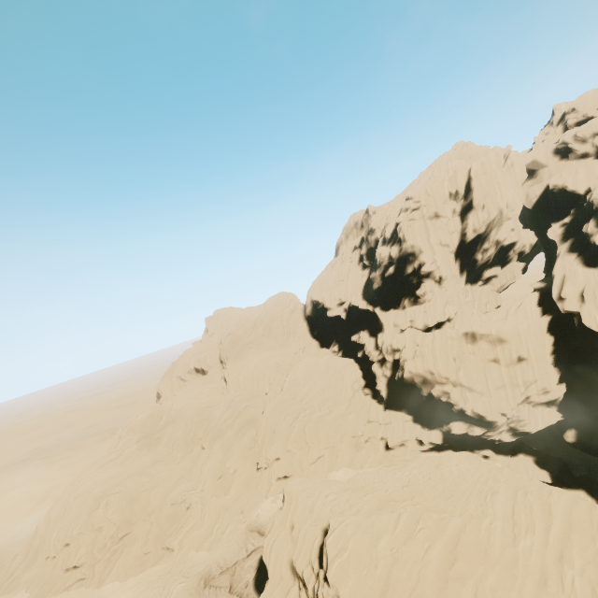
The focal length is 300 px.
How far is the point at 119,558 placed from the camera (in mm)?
36406

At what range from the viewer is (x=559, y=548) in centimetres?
1928

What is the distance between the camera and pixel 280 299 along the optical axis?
73000mm

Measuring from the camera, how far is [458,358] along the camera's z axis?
39250mm

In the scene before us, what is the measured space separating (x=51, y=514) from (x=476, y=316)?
63.7 m

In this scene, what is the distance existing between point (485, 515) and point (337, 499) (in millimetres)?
10610

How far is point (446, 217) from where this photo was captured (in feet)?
138

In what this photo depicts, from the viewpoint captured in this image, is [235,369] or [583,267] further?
[235,369]

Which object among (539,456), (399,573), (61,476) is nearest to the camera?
(399,573)

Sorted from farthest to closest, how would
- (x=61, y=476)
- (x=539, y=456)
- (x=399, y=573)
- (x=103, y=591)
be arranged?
(x=61, y=476) → (x=539, y=456) → (x=103, y=591) → (x=399, y=573)

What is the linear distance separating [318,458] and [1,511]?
57295mm

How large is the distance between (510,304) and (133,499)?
58204mm

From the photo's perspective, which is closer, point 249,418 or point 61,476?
point 249,418

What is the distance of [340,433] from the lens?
45.9 metres

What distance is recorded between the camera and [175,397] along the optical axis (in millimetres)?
60719

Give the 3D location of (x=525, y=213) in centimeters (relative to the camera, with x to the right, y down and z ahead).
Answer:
(4080, -1540, 5384)

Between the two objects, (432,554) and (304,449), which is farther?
(304,449)

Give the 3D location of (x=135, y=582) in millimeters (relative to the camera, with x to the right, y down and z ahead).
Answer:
(-18984, 33017, 34812)

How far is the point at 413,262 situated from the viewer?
43344 millimetres

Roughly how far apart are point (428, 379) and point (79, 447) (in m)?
86.6

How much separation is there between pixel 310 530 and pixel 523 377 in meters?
31.8

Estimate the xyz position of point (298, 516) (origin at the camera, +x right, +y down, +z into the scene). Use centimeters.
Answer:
(-4, 1724, 2373)

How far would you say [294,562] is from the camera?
69.8 ft
